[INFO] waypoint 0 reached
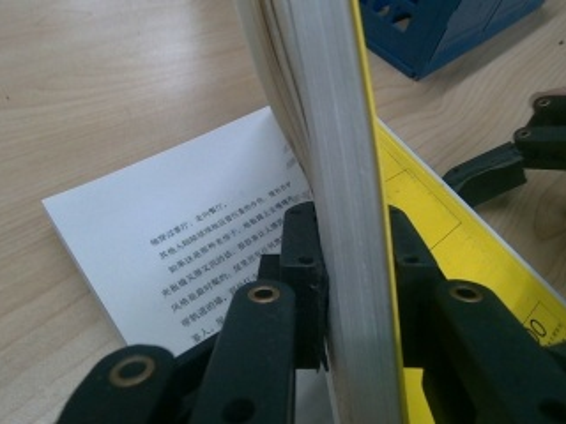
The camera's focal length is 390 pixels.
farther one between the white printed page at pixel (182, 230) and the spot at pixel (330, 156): The white printed page at pixel (182, 230).
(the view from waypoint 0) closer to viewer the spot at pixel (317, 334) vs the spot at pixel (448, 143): The spot at pixel (317, 334).
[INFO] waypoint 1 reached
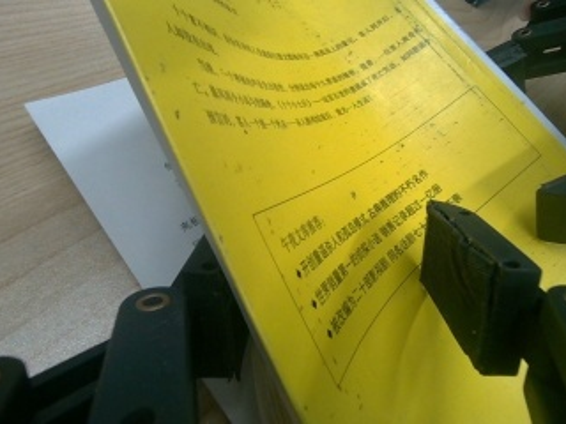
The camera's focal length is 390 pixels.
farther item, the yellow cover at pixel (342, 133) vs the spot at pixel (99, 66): The spot at pixel (99, 66).
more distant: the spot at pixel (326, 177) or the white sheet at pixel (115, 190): The white sheet at pixel (115, 190).
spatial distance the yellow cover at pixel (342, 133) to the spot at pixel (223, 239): 4.9 cm.
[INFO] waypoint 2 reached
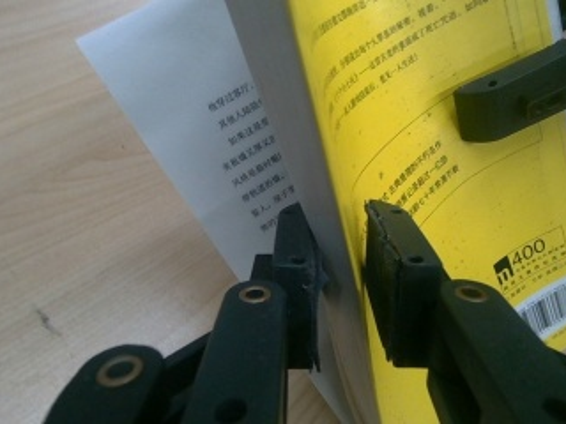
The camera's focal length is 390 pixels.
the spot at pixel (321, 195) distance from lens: 8.5 cm.
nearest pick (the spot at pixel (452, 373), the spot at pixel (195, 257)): The spot at pixel (452, 373).
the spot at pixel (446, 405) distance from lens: 6.8 cm.
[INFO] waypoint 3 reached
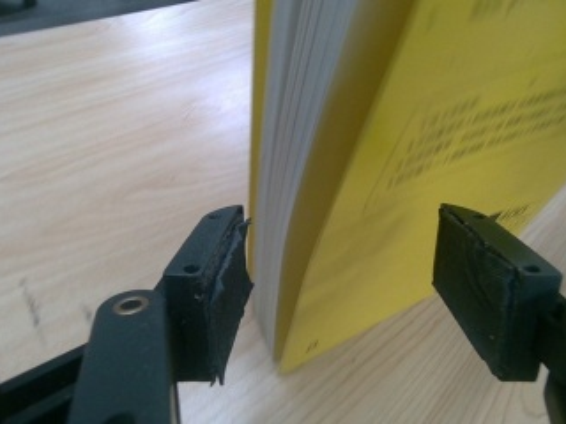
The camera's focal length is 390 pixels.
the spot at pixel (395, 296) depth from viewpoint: 19.1 cm.
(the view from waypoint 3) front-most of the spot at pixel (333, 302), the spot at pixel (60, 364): The spot at pixel (60, 364).
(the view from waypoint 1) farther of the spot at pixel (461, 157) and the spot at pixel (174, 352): The spot at pixel (461, 157).
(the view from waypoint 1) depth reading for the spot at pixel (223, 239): 7.2 cm.
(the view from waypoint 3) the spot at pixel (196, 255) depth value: 7.7 cm.
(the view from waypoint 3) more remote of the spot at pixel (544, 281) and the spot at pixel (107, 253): The spot at pixel (107, 253).
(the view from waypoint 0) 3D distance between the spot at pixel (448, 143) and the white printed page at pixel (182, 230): 16.9 cm.
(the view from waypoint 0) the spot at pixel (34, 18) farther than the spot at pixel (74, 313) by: 8.9 cm.
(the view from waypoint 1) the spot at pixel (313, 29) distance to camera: 11.9 cm.
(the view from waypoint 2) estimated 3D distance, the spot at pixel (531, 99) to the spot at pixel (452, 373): 9.8 cm.
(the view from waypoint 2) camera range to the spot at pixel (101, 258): 19.3 cm.
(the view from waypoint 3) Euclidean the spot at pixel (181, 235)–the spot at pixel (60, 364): 17.2 cm.
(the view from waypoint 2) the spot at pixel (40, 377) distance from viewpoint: 16.4 cm.
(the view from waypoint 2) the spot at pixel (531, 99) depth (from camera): 12.1 cm.
